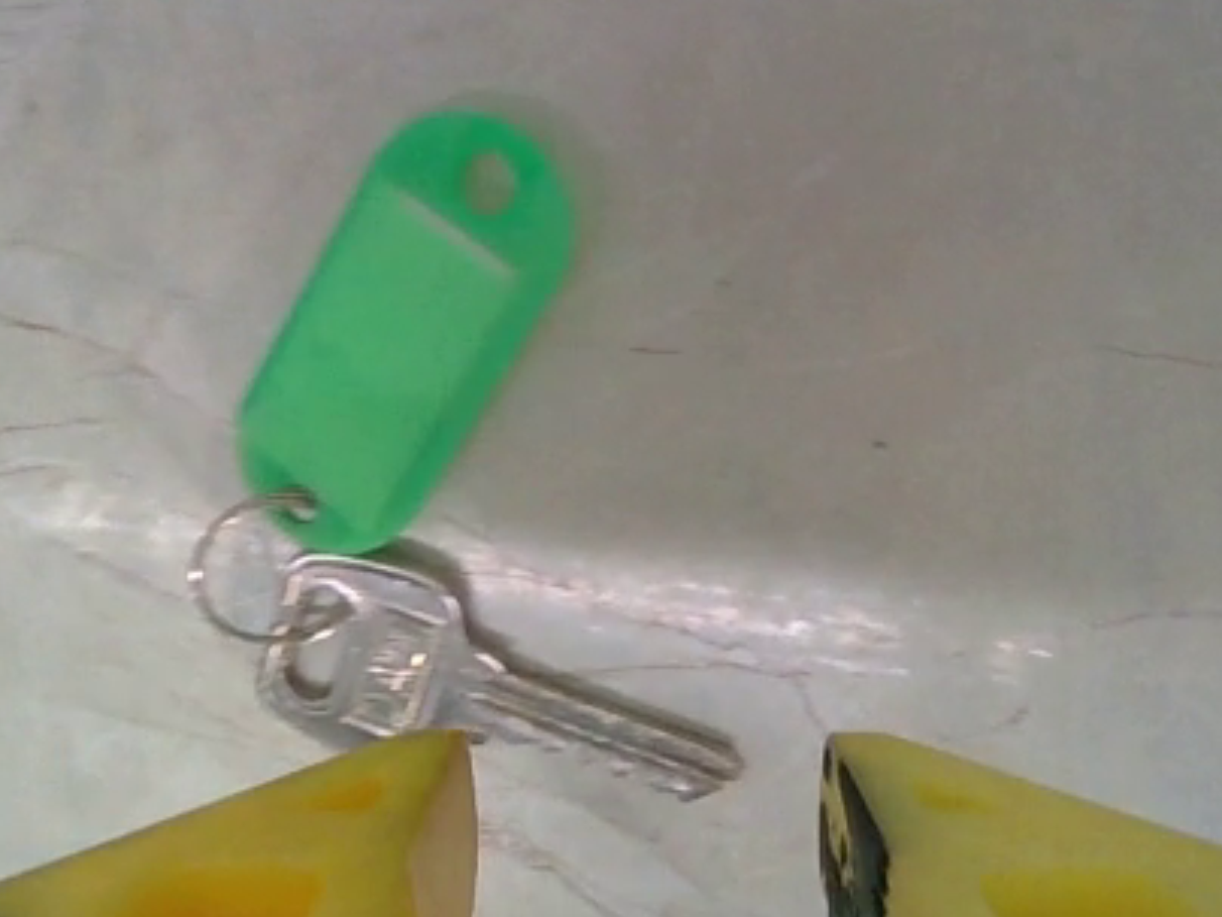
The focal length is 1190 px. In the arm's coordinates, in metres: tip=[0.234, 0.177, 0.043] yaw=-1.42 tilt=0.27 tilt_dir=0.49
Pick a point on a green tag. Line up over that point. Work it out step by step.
Green tag: at (412, 325)
Spot straight below the gripper: (673, 611)
Error right in the image ≈ -0.026 m
Error up in the image ≈ 0.031 m
Image right, in the arm's axes = (cos(yaw), sin(yaw)) = (cos(-1.42), sin(-1.42)) = (0.150, -0.989)
Image up, in the arm's axes = (-sin(yaw), cos(yaw)) = (0.989, 0.150)
Move = error right × image right + error up × image up = -0.026 × (0.150, -0.989) + 0.031 × (0.989, 0.150) = (0.027, 0.030) m
New position = tip + move = (0.234, 0.177) + (0.027, 0.030) = (0.261, 0.207) m
Distance to move = √(0.027² + 0.030²) = 0.040 m
Lined up before moving (within 0.02 m)? 0.040 ≥ 0.02, so no
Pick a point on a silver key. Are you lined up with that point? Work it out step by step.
Silver key: at (467, 688)
Spot straight below the gripper: (673, 611)
Error right in the image ≈ -0.024 m
Error up in the image ≈ -0.011 m
Image right, in the arm's axes = (cos(yaw), sin(yaw)) = (cos(-1.42), sin(-1.42)) = (0.150, -0.989)
Image up, in the arm's axes = (-sin(yaw), cos(yaw)) = (0.989, 0.150)
Move = error right × image right + error up × image up = -0.024 × (0.150, -0.989) + (-0.011) × (0.989, 0.150) = (-0.014, 0.022) m
New position = tip + move = (0.234, 0.177) + (-0.014, 0.022) = (0.220, 0.199) m
Distance to move = √((-0.014)² + 0.022²) = 0.026 m
Lined up (within 0.02 m)? 0.026 ≥ 0.02, so no
